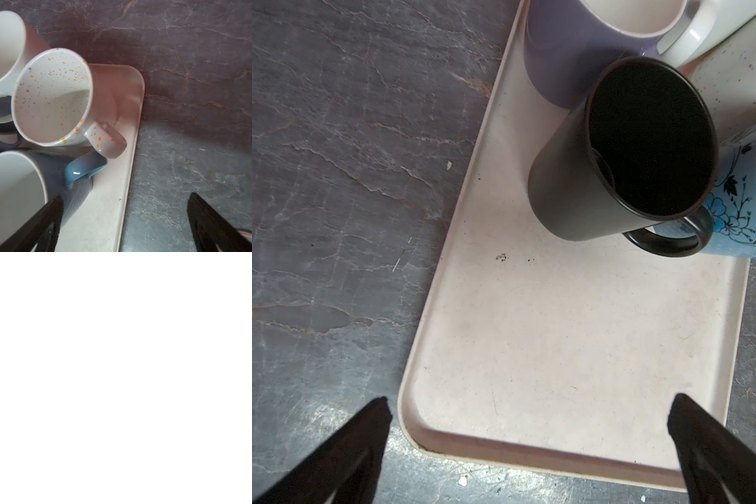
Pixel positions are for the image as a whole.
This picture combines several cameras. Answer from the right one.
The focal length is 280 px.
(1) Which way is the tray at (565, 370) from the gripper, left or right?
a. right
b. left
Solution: a
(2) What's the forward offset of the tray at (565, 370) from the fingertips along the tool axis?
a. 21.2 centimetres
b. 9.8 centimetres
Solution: b
